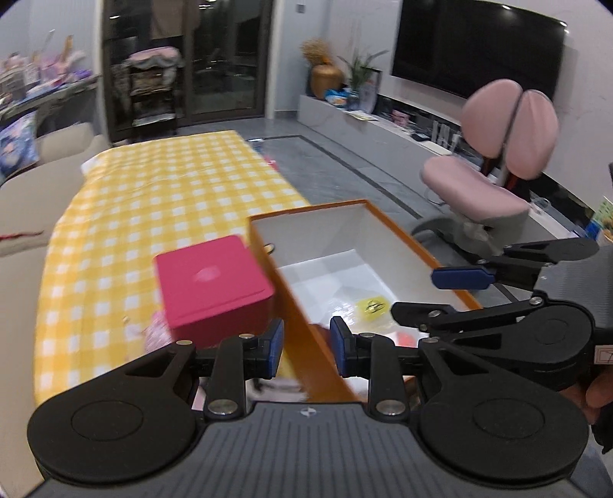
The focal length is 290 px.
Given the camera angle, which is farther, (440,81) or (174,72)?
(174,72)

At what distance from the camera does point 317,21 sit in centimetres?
214.7

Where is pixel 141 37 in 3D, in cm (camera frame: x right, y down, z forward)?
(-148.7, -196.0, 166.6)

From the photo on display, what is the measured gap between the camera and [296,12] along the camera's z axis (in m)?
2.04

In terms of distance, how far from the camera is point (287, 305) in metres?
0.30

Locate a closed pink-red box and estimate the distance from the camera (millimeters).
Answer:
(215, 284), 287 millimeters

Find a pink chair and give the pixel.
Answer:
[494, 153]

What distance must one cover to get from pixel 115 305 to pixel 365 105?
2251 mm

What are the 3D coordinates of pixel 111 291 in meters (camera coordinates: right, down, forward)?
(-0.326, 0.059, 0.392)

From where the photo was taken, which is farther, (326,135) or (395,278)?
(326,135)

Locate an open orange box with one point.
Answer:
(399,226)

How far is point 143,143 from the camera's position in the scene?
90.6 cm

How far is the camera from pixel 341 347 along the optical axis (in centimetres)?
10.4

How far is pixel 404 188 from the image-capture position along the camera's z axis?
1694 mm

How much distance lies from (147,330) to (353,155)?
1.99 m

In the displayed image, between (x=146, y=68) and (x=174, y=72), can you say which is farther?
(x=174, y=72)

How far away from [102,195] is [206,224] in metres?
0.36

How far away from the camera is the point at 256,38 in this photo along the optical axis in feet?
7.27

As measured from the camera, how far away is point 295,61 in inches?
94.32

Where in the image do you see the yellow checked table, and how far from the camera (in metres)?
(153, 192), 0.635 metres

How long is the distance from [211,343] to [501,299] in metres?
1.20
